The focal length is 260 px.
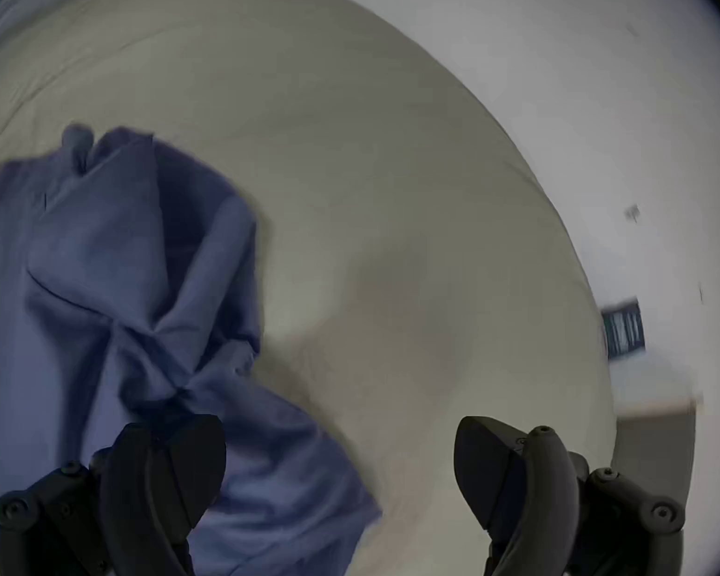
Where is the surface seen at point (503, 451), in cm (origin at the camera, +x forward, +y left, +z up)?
(6.3, -4.5, -4.9)

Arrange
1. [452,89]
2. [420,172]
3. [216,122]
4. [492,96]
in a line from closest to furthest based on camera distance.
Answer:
[216,122]
[420,172]
[452,89]
[492,96]

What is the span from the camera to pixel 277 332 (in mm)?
135

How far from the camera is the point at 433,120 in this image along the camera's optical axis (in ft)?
0.89

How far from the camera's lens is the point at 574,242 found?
17.00 inches

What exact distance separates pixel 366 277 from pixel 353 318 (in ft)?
0.10

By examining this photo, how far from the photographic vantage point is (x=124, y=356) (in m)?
0.09

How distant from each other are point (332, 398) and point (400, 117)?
267 millimetres

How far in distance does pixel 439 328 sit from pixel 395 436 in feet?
0.27

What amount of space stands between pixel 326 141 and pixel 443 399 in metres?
0.21

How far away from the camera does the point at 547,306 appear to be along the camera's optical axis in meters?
0.29

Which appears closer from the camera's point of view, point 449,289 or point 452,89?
point 449,289

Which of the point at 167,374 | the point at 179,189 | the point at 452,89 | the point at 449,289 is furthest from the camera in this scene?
the point at 452,89

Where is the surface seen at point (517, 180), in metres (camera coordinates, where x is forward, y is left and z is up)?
(0.346, -0.247, 0.168)

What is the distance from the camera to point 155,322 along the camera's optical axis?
3.91 inches

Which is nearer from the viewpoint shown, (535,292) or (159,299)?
(159,299)

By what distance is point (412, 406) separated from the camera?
0.530 ft

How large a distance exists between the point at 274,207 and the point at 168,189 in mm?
68

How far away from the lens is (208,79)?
0.491 feet

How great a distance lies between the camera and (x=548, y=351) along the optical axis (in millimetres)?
265

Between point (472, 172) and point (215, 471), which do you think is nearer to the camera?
point (215, 471)

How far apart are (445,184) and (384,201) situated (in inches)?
3.42

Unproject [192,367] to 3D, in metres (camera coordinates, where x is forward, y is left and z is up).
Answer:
(0.105, 0.079, -0.037)
